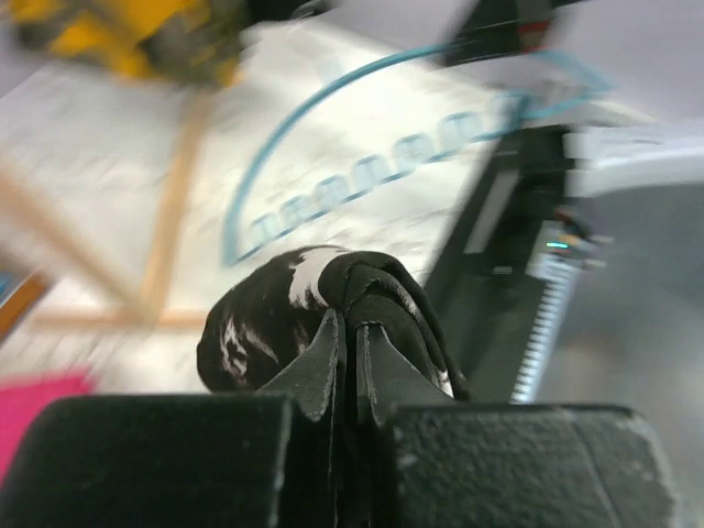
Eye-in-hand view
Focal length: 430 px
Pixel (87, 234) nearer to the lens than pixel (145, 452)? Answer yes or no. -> No
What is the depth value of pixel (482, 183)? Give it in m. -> Approximately 0.621 m.
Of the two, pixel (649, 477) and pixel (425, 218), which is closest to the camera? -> pixel (649, 477)
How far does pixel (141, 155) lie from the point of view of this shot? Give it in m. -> I'd estimate 0.623 m.
